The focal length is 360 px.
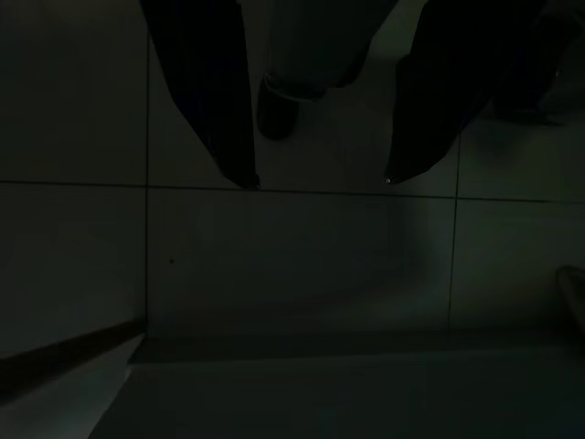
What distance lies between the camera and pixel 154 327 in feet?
2.093

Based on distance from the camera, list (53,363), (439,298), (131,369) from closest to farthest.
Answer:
(53,363)
(131,369)
(439,298)

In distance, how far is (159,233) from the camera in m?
0.627

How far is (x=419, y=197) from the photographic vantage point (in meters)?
0.693

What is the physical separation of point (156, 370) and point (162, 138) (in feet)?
1.229

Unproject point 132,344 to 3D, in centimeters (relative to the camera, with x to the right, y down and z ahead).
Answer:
(-27.5, 20.3, 62.1)

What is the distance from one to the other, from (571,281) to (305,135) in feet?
2.105

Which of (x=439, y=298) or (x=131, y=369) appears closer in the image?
(x=131, y=369)

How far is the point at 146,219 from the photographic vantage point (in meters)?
0.623

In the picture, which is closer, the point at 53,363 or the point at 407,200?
the point at 53,363

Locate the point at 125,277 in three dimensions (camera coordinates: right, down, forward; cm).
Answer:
(-28.7, 8.8, 62.3)

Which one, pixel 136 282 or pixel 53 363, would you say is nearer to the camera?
pixel 53 363

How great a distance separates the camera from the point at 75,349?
0.446 metres

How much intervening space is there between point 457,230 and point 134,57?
2.194 ft

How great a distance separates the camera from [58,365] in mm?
408

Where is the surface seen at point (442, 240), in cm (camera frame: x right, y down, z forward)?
(29.8, 2.7, 71.0)

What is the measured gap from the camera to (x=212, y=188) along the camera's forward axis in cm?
63.5

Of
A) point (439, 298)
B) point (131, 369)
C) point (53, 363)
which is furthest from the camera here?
point (439, 298)

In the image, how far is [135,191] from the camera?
2.018ft

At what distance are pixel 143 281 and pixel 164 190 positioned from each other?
6.36 inches

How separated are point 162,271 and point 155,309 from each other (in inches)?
2.73

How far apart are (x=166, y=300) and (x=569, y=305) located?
0.771 meters

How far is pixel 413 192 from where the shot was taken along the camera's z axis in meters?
0.690
